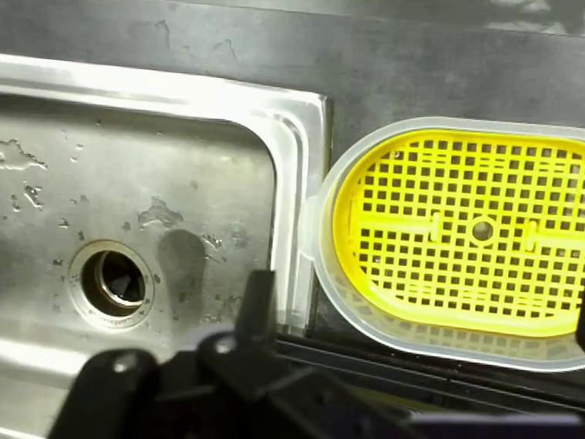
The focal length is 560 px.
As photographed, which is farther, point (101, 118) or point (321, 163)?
point (101, 118)

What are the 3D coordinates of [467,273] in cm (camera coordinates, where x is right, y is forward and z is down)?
(14.2, 44.9, 4.4)

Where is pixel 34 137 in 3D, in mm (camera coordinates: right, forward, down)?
(-295, 672, -94)

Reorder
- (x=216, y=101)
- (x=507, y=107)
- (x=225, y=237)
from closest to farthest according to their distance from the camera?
(x=507, y=107), (x=216, y=101), (x=225, y=237)

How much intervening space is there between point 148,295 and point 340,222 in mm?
331

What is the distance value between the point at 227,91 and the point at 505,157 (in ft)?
0.756

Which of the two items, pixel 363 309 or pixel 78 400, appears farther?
pixel 363 309

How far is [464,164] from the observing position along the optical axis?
428 mm

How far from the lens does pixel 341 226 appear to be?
0.446 metres

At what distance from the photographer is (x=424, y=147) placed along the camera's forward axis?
0.431 metres

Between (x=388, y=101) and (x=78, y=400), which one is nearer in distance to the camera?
(x=78, y=400)

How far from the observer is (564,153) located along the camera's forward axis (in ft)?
1.353

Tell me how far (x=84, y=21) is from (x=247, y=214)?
0.803 ft

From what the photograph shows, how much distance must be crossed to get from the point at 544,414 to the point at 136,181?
0.480 m

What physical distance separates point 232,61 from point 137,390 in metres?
0.408

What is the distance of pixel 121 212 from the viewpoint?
66.9 cm

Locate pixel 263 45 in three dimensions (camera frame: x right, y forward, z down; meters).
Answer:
(-0.023, 0.466, -0.141)

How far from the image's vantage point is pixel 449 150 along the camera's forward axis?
42.8cm

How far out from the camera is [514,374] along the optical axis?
1.515ft

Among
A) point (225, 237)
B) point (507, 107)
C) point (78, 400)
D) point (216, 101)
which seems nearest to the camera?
point (78, 400)

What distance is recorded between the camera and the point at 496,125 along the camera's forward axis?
39.2 centimetres

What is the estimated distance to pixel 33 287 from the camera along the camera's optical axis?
0.720m

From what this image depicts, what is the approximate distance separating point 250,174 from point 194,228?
93mm
